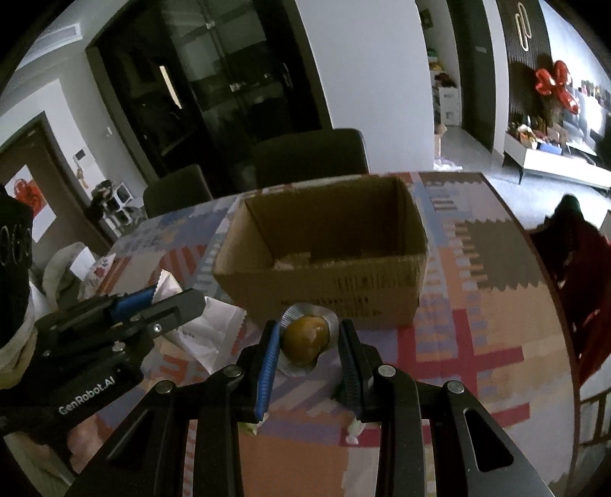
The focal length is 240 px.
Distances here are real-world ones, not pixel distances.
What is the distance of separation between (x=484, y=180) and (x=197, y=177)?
0.95 metres

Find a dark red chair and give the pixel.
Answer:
[584, 267]

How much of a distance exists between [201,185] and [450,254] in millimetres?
839

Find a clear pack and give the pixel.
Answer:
(305, 338)

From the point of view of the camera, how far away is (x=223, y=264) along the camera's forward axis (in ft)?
0.89

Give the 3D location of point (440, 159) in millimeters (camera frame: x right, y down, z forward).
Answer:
(978, -772, 1435)

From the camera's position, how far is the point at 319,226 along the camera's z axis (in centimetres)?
36.2

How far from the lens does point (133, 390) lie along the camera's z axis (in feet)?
1.05

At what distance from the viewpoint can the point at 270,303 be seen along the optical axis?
0.911 ft

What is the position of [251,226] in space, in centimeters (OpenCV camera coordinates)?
(-8.9, -5.7, 35.6)

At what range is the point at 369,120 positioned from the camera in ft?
3.62

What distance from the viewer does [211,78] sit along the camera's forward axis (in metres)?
1.04

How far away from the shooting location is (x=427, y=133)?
1.09 meters

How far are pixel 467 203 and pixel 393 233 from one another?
9.87 inches

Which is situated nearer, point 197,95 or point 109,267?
point 109,267

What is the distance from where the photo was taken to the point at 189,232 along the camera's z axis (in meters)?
0.64

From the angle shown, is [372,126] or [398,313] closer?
[398,313]

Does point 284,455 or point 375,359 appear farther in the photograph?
point 284,455

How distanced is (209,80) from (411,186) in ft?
4.62
